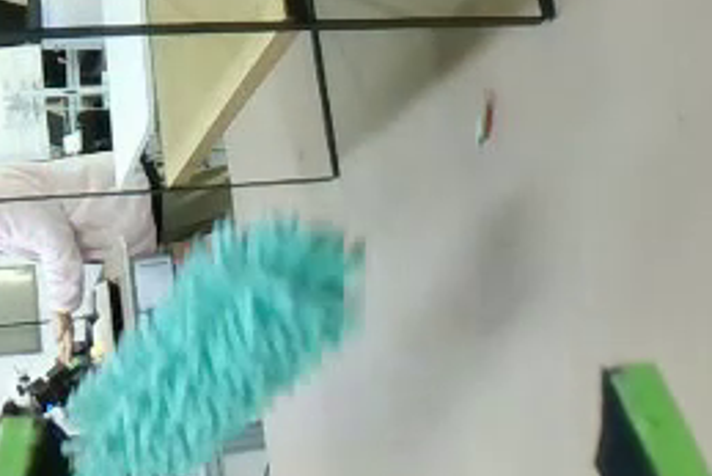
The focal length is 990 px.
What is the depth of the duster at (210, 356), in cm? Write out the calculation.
Physical size ≈ 10.1 cm
Edges: (157, 303), (266, 412)
Apparent size = sqrt((266 - 157)^2 + (412 - 303)^2) = 154 px
Distance = focal length * physical size / apparent size = 990 * 10.1 / 154 = 64.9 cm
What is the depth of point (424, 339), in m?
0.76
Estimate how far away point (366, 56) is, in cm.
83.5
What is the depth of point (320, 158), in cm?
96.3
